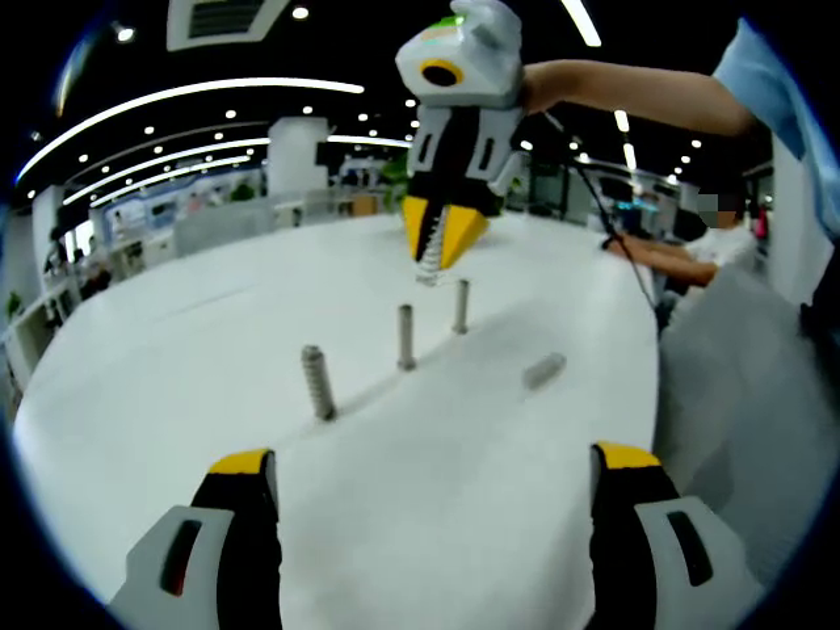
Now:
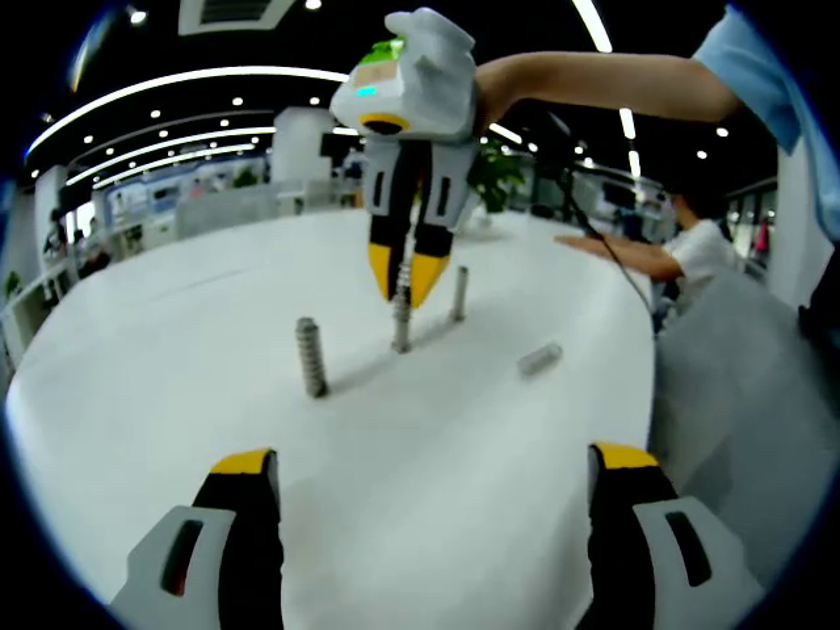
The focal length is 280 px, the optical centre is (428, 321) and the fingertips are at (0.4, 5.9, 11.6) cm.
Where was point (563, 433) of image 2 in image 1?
[566, 442]
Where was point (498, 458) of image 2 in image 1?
[503, 471]
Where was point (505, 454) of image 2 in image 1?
[511, 467]
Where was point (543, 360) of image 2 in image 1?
[548, 371]
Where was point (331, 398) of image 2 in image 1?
[338, 420]
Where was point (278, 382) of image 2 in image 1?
[284, 408]
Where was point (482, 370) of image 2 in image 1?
[487, 384]
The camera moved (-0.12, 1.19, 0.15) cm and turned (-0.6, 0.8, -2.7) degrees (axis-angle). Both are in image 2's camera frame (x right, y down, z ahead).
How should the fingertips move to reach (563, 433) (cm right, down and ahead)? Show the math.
Match in image 1: (566, 442)
Lens distortion: too large to triangulate
Estimated depth: about 16.6 cm
Right of the camera: about 9.4 cm
Down from the camera: about 7.8 cm
Offset = (right, down, depth) - fingertips = (9.4, 7.8, 16.6) - (0.4, 5.9, 11.6) = (9.0, 1.9, 5.0) cm
Between the fingers? no
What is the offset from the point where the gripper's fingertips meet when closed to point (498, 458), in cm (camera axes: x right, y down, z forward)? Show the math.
Match in image 1: (503, 471)
Lens distortion: too large to triangulate
Estimated depth: about 14.9 cm
Right of the camera: about 4.2 cm
Down from the camera: about 8.2 cm
Offset = (right, down, depth) - fingertips = (4.2, 8.2, 14.9) - (0.4, 5.9, 11.6) = (3.8, 2.3, 3.3) cm
Between the fingers? no
